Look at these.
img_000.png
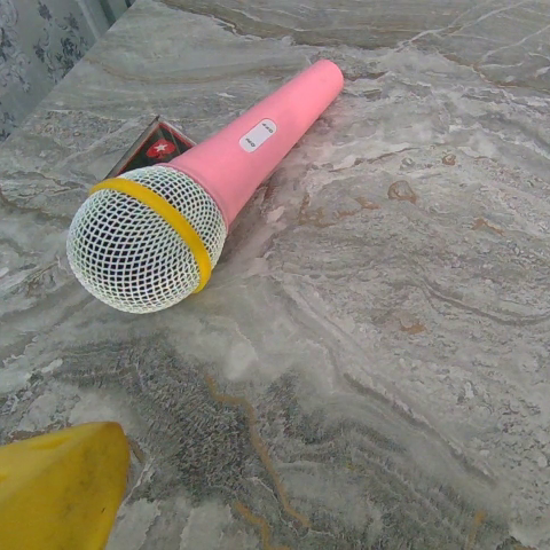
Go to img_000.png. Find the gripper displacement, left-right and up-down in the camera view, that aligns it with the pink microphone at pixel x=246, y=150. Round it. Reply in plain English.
Shift it 4 centimetres left and 4 centimetres up.
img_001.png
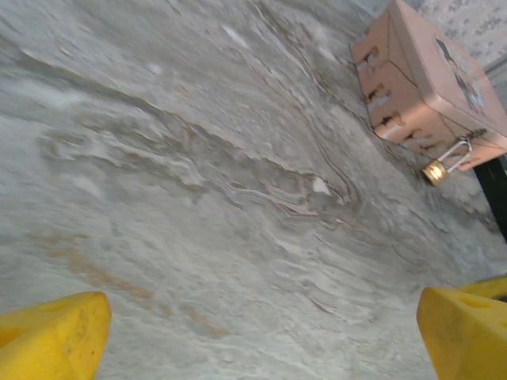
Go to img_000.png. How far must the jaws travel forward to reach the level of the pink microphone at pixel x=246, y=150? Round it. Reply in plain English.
I'd say 13 centimetres.
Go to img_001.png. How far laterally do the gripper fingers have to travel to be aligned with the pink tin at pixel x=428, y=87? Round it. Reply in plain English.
It's 19 centimetres right.
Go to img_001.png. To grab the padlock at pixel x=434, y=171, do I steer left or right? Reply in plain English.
Right!
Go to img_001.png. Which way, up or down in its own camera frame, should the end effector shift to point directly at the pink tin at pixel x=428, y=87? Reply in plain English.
The answer is up.
